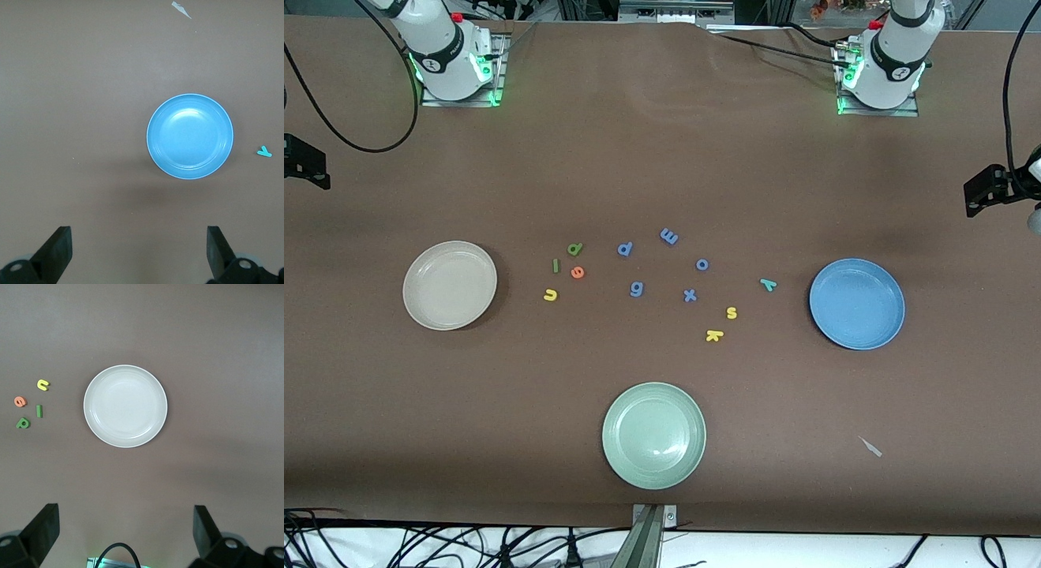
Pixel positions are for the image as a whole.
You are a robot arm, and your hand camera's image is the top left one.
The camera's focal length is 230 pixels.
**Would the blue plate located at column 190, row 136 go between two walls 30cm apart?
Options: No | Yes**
Yes

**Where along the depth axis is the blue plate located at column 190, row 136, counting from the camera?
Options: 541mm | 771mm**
541mm

